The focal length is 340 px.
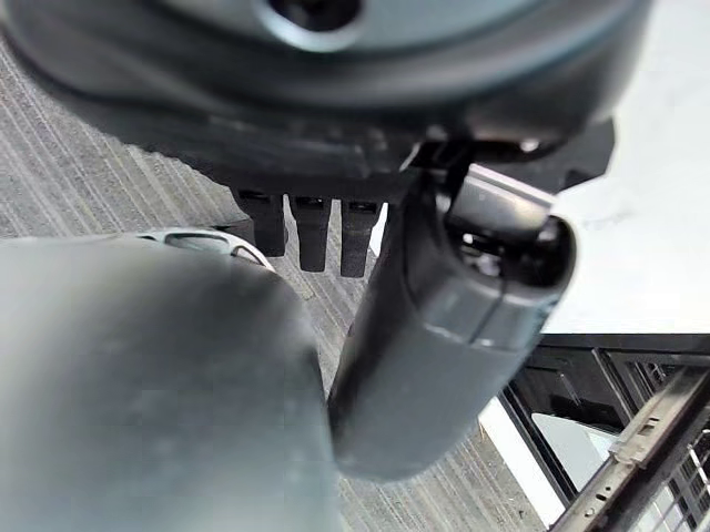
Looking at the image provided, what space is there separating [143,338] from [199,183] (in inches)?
24.38

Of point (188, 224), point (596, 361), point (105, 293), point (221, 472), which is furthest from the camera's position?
point (188, 224)

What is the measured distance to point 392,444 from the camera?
80 mm

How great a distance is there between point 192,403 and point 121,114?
0.176ft

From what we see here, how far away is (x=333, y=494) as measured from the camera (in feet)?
0.26

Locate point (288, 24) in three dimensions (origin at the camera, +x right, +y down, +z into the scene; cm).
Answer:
(-0.9, -2.9, 3.9)

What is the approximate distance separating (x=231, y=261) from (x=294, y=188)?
0.132ft

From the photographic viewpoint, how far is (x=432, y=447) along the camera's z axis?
0.08 metres

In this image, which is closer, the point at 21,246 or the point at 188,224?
the point at 21,246

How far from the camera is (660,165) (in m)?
0.24

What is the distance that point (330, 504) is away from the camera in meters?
0.07

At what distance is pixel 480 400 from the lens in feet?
0.22

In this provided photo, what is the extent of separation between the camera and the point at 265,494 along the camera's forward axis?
63mm

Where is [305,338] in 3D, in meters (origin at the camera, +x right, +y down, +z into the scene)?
(-0.020, 0.019, 0.106)

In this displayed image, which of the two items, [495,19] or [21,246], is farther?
[21,246]

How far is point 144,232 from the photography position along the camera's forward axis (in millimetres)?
581

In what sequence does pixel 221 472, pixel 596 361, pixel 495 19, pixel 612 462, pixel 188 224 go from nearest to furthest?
pixel 495 19 < pixel 221 472 < pixel 612 462 < pixel 596 361 < pixel 188 224

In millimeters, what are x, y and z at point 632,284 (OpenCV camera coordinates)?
(244, 5, 314)

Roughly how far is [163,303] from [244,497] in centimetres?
5.2

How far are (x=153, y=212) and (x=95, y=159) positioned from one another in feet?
0.41

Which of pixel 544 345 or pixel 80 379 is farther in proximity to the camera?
pixel 544 345

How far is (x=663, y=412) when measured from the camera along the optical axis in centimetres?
29.7
